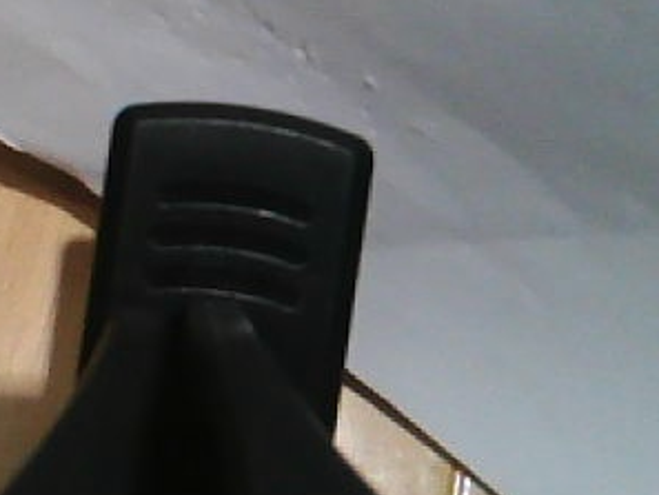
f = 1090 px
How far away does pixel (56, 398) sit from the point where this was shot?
20.5 cm
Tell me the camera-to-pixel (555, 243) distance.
22.5 cm
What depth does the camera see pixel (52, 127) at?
21.4 cm
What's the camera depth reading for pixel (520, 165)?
22.7 cm
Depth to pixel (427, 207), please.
22.3 cm
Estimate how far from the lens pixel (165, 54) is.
22.1 cm
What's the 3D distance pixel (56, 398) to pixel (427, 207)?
8.1 cm
